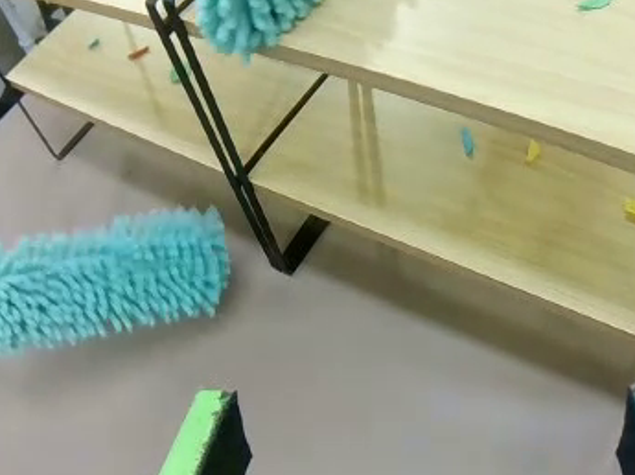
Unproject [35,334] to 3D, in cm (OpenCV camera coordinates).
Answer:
(-27.2, 9.2, 59.5)

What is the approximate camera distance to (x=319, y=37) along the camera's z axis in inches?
15.96

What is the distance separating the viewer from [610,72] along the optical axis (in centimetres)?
34.4

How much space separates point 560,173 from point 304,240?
0.308 meters

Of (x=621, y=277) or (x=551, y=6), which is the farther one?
(x=621, y=277)

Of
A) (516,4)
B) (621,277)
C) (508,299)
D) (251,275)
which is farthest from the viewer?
(251,275)

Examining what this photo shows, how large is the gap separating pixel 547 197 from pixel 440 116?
0.132m

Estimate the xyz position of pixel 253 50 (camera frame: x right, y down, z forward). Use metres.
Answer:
(-0.044, -0.121, 0.421)

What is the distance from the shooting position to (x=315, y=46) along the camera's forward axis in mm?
402

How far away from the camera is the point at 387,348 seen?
2.128 feet

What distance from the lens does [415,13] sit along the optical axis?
15.82 inches

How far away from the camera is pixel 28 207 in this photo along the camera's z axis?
86.5 centimetres

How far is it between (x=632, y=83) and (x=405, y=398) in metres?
0.380

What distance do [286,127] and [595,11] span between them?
1.056ft

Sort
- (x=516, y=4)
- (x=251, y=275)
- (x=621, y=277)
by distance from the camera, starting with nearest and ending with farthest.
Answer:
(x=516, y=4) → (x=621, y=277) → (x=251, y=275)

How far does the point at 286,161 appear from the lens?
597 millimetres

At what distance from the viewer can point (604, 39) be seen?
0.360 m

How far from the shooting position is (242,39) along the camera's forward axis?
40.6cm

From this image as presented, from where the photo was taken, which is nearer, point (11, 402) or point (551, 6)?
point (551, 6)

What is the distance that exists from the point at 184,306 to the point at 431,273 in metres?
0.257

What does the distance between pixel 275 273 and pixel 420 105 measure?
246 millimetres

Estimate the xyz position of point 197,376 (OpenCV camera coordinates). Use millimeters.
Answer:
(-126, 143, 674)

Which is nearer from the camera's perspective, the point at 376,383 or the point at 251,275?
the point at 376,383
